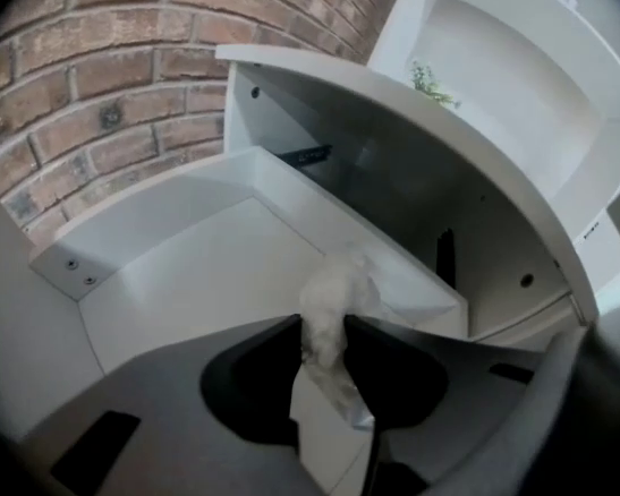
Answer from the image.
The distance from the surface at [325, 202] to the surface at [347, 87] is 0.123 m.
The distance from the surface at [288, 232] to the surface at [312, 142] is 0.235 m.
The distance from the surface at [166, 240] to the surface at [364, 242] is 0.236 m.
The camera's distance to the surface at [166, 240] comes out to 0.176 m.
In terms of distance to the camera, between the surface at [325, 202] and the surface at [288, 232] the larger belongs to the surface at [288, 232].
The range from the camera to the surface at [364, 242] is 0.185 m.
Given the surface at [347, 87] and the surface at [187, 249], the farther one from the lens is the surface at [187, 249].
